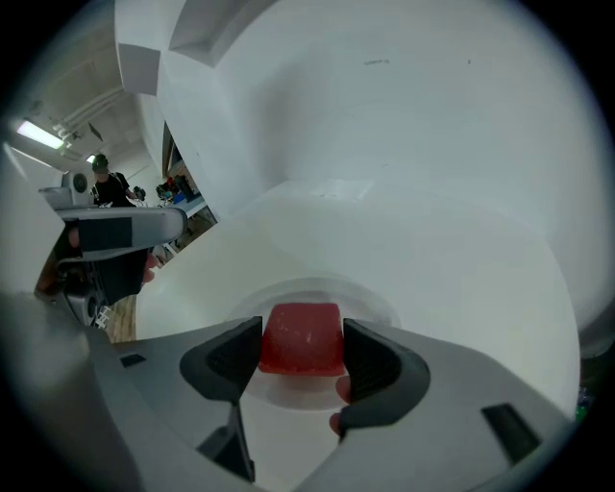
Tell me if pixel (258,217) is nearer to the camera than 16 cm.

No.

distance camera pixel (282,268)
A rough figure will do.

21 cm.

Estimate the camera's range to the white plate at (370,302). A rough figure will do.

14 cm.

